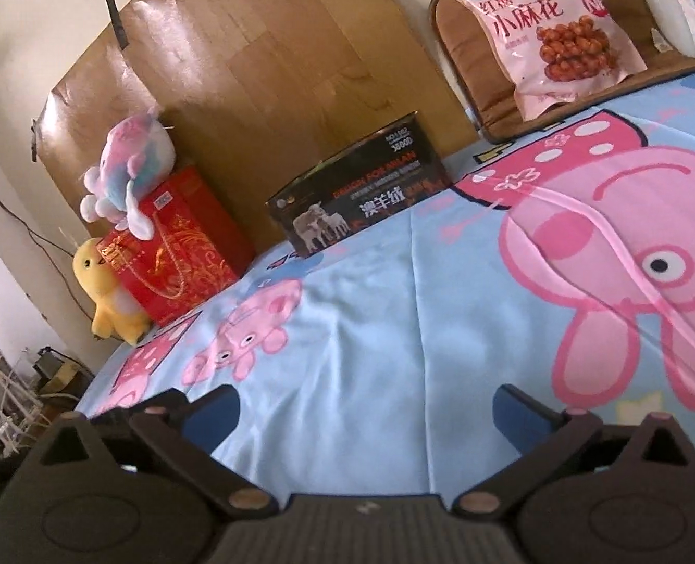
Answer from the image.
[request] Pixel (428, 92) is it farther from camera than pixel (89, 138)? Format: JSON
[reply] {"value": false}
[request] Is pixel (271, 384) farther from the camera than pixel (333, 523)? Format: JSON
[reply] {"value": true}
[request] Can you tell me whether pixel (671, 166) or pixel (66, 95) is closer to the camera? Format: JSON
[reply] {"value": "pixel (671, 166)"}
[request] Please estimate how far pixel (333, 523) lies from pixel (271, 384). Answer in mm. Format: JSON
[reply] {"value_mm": 223}
